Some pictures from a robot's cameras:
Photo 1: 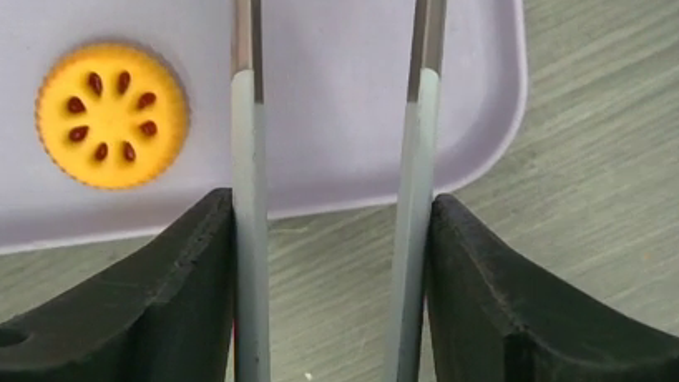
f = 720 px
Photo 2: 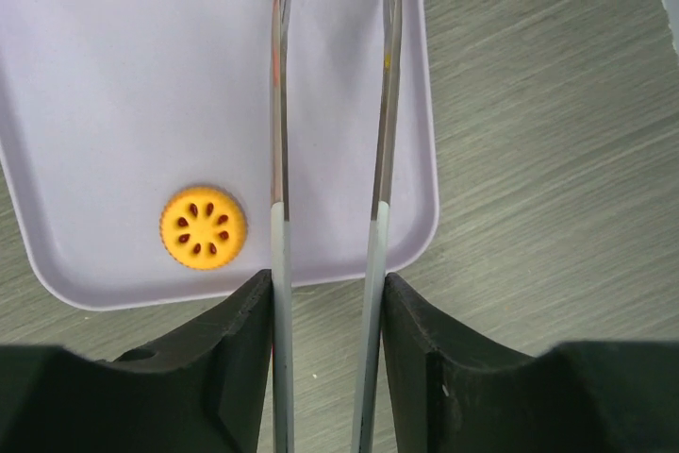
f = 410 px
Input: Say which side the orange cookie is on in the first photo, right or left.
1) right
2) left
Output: 2)
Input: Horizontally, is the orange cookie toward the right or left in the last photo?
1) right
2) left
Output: 2)
